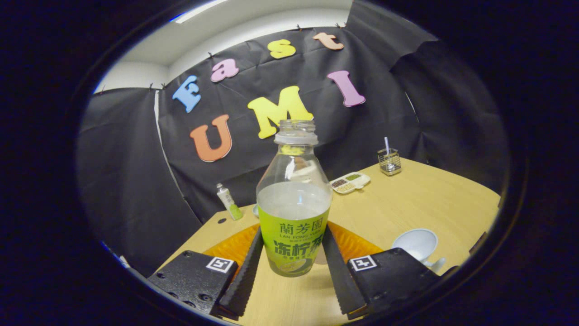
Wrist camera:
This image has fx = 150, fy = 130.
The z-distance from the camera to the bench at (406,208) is 284 mm.
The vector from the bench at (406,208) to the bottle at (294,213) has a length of 370 mm.
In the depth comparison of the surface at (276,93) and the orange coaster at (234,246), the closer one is the orange coaster at (234,246).
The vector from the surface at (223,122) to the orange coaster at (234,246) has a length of 873 mm.
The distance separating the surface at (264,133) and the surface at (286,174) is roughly 746 mm.
